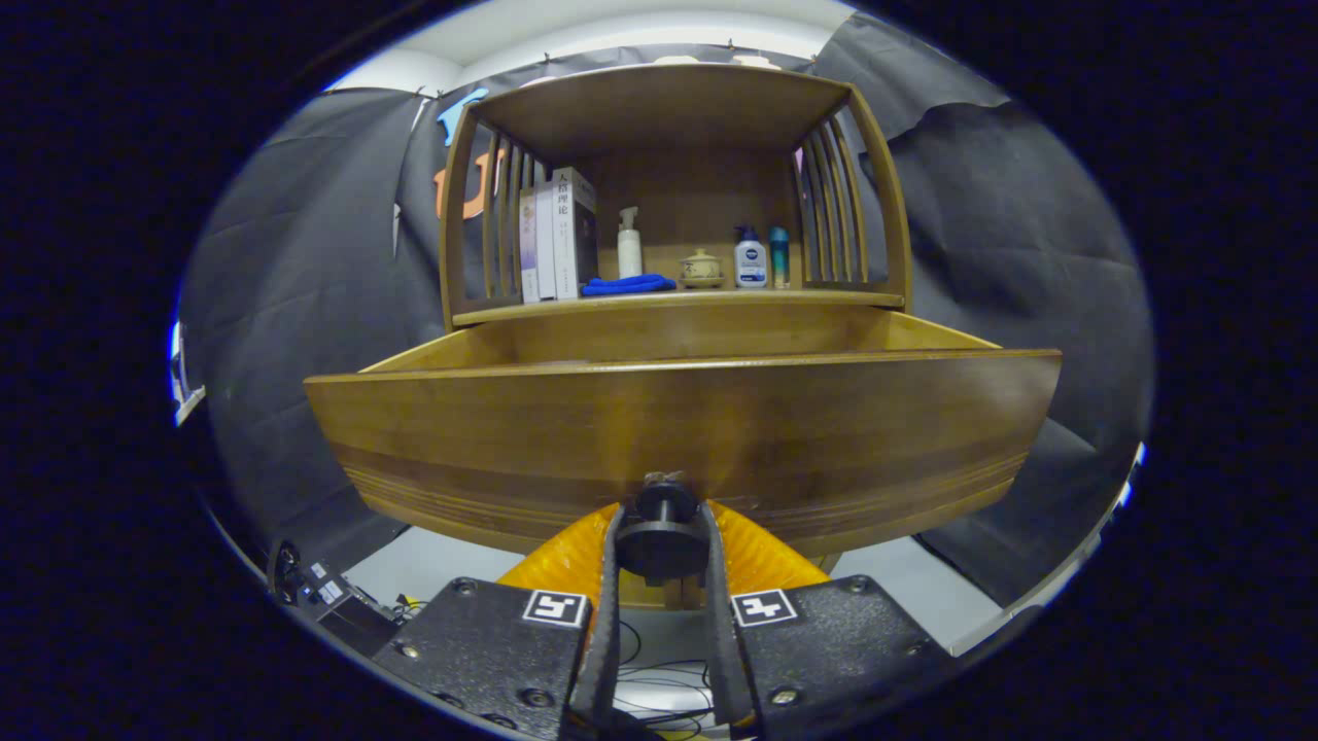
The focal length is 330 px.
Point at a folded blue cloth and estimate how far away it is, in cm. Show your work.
Pixel: (627, 285)
Edge pixels: (581, 289), (675, 281)
Apparent span = √((675 − 581)² + (289 − 281)²) = 94 px
True span ≈ 15.6 cm
Distance = focal length × true span / apparent span = 330 × 15.6 / 94 = 54.8 cm
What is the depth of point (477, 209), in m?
0.84
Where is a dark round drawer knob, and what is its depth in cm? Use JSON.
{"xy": [663, 531], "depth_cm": 10.3}
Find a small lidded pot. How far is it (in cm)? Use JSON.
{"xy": [701, 269], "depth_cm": 56.9}
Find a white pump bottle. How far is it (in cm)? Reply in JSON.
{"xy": [629, 245], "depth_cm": 58.8}
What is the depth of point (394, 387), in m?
0.14
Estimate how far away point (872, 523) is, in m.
0.16
